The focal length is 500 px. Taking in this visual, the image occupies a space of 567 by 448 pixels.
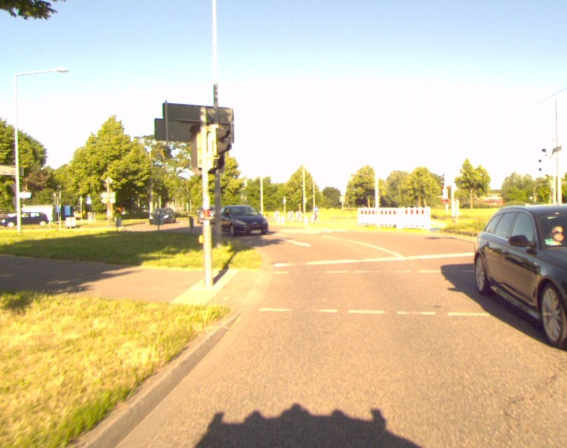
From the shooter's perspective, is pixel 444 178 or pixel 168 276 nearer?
pixel 168 276

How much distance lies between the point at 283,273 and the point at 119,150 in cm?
5163

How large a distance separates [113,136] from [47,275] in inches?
1967

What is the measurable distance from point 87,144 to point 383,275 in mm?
55723

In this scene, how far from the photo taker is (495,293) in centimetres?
705

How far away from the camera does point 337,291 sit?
923 cm

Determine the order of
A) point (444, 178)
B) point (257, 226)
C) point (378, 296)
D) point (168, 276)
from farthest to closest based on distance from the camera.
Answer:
point (444, 178) → point (257, 226) → point (168, 276) → point (378, 296)

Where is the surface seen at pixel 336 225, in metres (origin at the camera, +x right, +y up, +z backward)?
(3.56, -0.07, -30.33)

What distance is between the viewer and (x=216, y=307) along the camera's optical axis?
861cm

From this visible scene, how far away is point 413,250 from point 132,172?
50646 mm

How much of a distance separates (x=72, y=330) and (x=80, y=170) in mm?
55248

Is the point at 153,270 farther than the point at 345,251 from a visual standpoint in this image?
No

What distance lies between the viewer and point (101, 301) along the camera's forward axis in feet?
31.9

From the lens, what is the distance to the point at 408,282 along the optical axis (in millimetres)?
9758

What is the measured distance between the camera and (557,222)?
21.2 feet

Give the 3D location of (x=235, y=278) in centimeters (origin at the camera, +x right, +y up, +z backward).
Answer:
(-96, -124, -1183)

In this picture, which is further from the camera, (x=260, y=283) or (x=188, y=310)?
(x=260, y=283)

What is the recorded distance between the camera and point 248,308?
8391 millimetres

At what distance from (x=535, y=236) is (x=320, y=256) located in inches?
356

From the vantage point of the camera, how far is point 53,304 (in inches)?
375

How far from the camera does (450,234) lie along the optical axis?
19880 mm

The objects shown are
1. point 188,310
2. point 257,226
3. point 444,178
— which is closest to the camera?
point 188,310

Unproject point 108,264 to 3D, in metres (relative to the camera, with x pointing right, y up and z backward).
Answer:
(-4.65, -1.10, -15.10)
